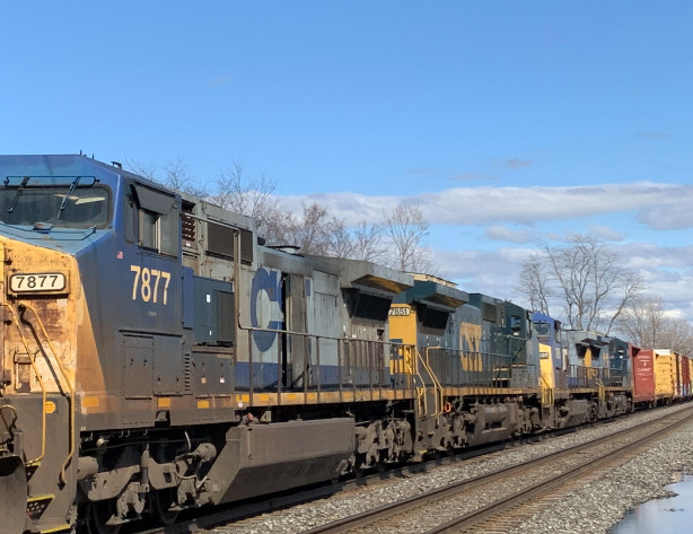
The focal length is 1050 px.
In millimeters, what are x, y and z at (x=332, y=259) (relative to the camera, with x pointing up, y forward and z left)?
(129, 17504, 239)

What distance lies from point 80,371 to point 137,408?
3.31 ft

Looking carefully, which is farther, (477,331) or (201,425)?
(477,331)

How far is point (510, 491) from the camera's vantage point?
53.1 feet

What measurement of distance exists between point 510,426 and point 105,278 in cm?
1843

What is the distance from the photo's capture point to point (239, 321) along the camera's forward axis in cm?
1326

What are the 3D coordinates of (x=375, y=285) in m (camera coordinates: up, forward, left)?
(-0.32, 18.64, -0.50)

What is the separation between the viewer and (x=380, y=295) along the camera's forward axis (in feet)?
62.6

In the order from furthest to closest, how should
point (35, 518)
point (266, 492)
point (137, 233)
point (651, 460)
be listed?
point (651, 460) > point (266, 492) > point (137, 233) > point (35, 518)

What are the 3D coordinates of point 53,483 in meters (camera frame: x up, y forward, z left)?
(-1.79, 8.51, 2.41)

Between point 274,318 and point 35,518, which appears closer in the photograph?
point 35,518

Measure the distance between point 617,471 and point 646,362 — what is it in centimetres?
3807

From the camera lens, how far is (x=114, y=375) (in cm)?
977

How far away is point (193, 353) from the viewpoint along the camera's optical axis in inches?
456

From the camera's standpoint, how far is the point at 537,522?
1302 cm

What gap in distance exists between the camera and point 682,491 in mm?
17949

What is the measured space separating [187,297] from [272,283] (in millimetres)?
3156

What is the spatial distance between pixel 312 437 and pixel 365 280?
4531mm

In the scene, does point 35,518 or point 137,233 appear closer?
point 35,518

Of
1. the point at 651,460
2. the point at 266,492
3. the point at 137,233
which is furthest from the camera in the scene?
the point at 651,460

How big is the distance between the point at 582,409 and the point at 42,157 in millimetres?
29643

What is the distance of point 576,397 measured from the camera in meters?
37.9

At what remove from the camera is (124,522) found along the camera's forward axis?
10956mm
